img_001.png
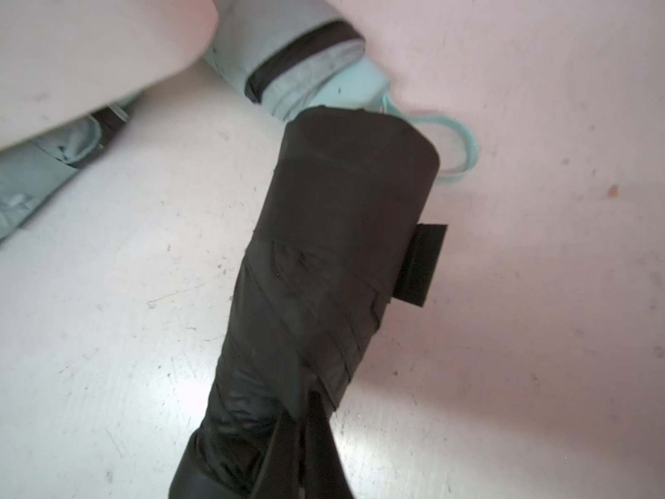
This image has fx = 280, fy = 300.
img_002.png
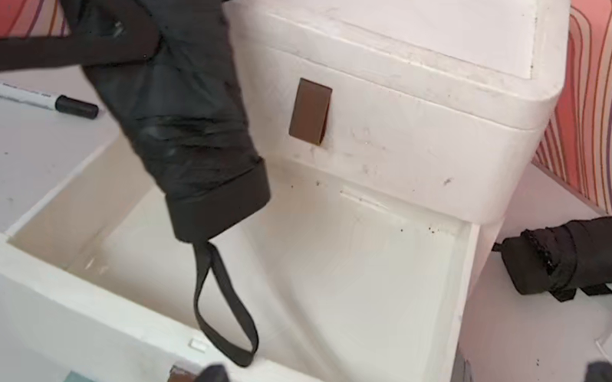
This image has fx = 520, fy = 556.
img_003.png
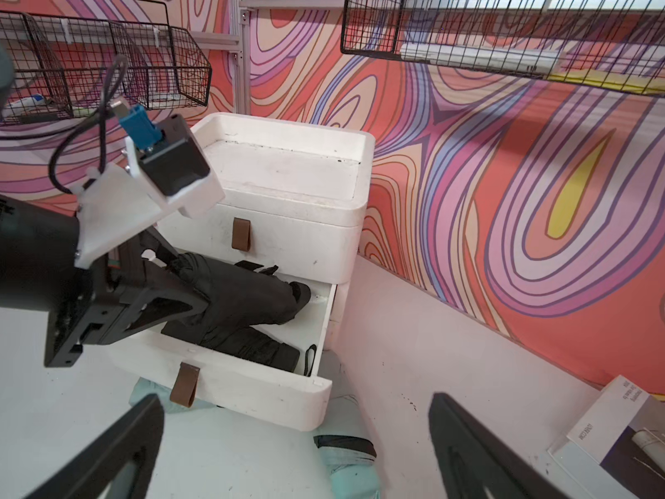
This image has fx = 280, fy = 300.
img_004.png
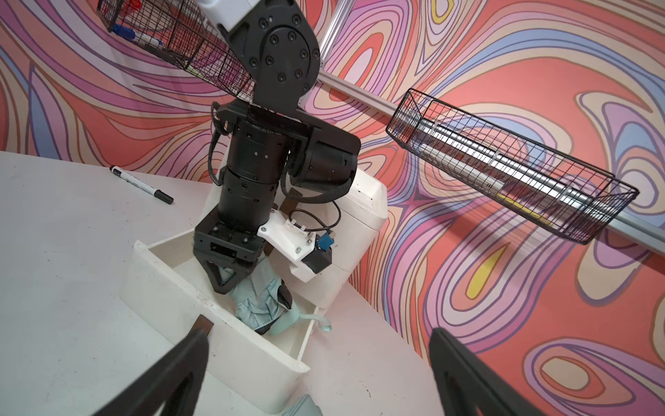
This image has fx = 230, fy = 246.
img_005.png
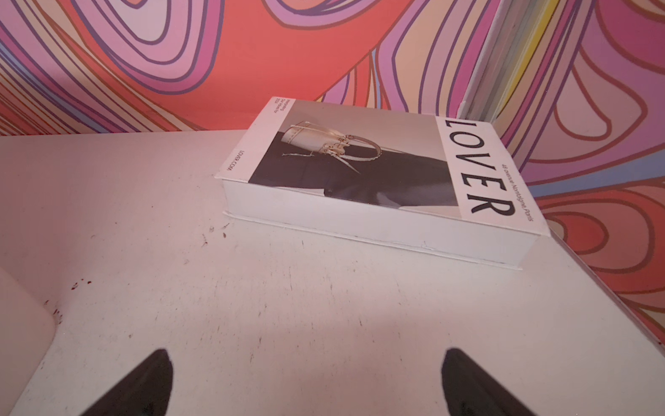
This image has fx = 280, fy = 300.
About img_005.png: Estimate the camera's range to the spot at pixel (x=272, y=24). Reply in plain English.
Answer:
Somewhere near 0.352 m.
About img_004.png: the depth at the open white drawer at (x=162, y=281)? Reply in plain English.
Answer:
0.285 m from the camera.
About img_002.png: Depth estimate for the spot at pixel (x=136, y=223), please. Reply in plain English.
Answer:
The spot at pixel (x=136, y=223) sits about 0.412 m away.
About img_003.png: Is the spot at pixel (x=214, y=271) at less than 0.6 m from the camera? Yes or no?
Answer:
Yes.
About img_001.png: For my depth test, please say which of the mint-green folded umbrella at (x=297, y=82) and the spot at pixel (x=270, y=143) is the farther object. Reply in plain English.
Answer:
The spot at pixel (x=270, y=143), it's more distant.
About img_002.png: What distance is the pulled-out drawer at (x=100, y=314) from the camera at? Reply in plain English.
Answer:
Approximately 0.304 m.
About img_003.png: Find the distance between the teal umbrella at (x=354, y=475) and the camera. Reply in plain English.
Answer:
The teal umbrella at (x=354, y=475) sits about 0.302 m away.
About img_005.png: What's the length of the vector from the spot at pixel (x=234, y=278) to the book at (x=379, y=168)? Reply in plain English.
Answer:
My estimate is 0.155 m.
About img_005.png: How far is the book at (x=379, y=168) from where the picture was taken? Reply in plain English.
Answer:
0.268 m from the camera.
